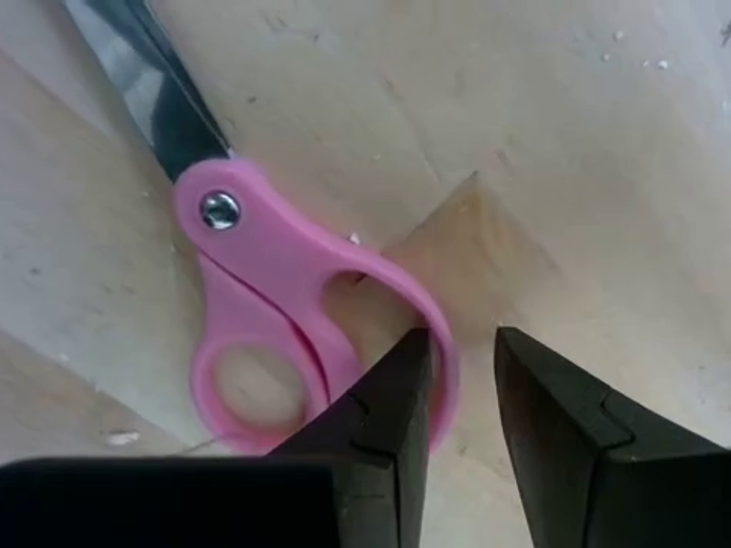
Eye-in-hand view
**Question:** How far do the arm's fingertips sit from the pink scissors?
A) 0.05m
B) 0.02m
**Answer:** A) 0.05m

